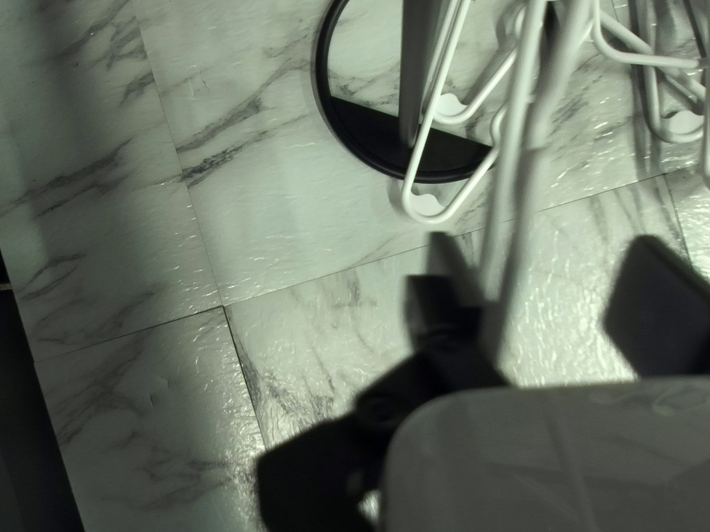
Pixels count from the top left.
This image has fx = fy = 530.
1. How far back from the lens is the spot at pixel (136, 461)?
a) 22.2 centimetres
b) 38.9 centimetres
b
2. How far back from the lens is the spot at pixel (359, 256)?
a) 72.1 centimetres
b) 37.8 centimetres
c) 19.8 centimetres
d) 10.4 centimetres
b
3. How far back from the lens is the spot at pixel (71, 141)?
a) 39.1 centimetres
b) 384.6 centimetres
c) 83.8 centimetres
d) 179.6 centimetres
a
